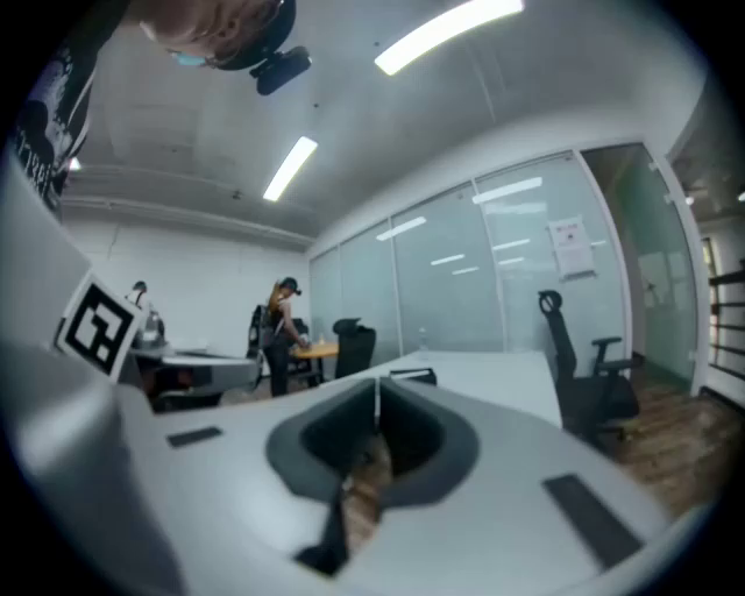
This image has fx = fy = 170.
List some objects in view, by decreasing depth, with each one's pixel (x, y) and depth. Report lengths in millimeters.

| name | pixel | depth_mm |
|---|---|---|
| wooden desk | [318, 353] | 1808 |
| black office chair | [356, 342] | 1412 |
| white desk | [523, 382] | 568 |

